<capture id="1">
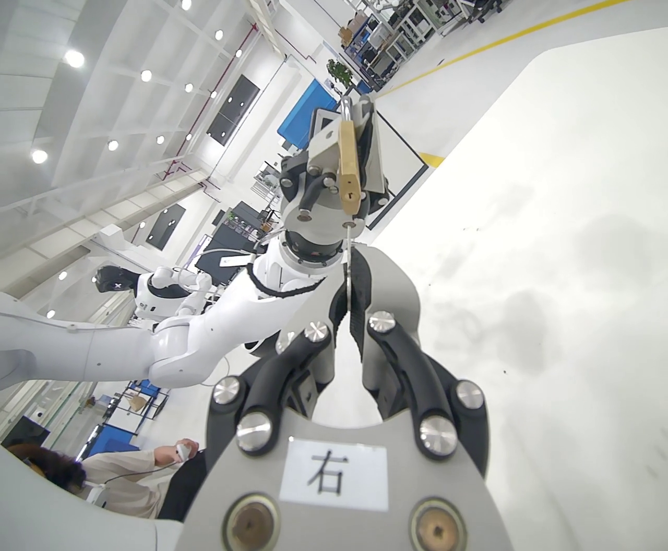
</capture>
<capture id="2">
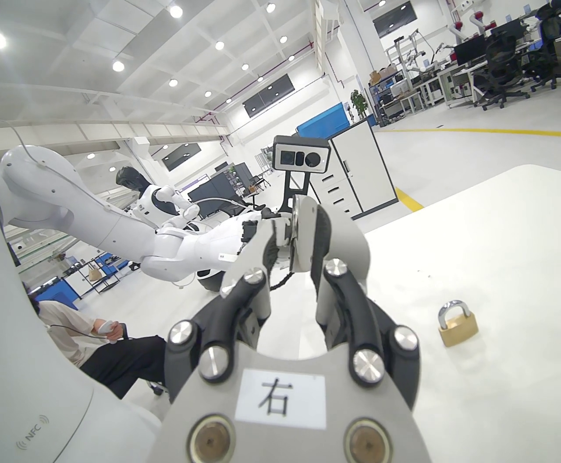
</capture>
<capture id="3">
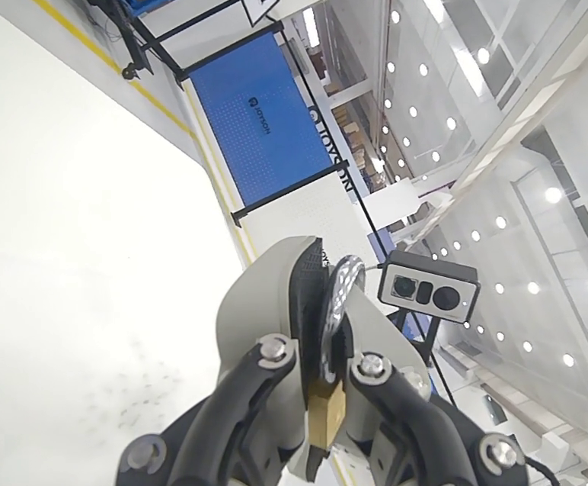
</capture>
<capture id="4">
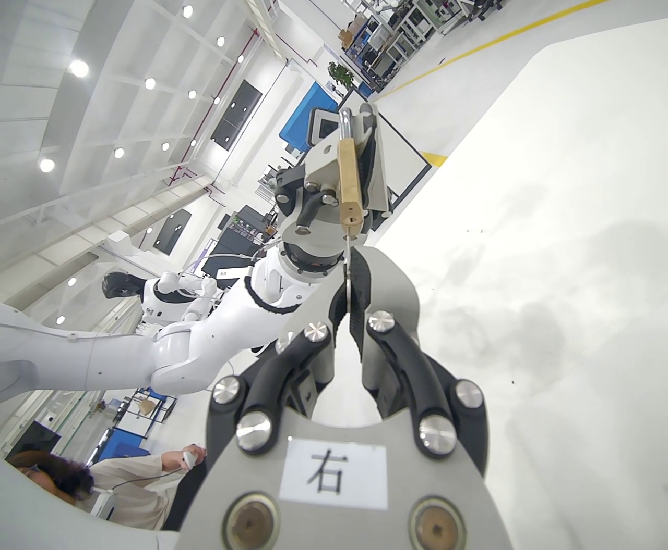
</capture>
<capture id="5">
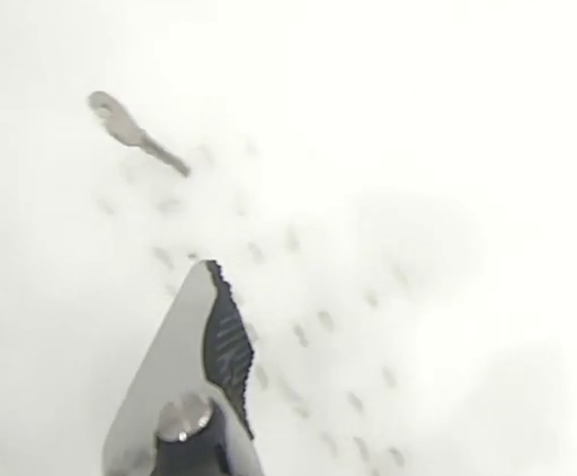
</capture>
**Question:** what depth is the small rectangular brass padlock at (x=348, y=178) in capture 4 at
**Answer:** 4.5 in

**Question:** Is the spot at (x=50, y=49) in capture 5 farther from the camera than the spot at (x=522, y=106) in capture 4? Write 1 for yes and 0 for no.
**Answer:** 0

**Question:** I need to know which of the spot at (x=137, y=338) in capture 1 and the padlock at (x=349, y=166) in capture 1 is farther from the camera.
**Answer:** the spot at (x=137, y=338) in capture 1

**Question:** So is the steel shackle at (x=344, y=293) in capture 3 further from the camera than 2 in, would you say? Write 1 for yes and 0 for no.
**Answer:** 1

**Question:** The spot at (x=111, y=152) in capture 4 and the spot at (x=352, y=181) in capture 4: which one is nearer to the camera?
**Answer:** the spot at (x=352, y=181) in capture 4

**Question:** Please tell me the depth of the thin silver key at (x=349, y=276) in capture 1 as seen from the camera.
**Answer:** 4.6 in

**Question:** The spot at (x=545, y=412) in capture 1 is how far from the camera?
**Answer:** 7.2 in

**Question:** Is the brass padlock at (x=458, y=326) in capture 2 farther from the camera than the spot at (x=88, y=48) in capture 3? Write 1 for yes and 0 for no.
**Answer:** 0

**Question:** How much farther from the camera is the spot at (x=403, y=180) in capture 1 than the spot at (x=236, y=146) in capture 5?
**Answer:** 78.1 in

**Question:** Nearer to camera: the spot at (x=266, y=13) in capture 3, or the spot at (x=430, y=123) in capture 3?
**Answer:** the spot at (x=266, y=13) in capture 3

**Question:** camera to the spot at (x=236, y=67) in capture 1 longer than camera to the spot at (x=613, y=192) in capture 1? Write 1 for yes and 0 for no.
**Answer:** 1

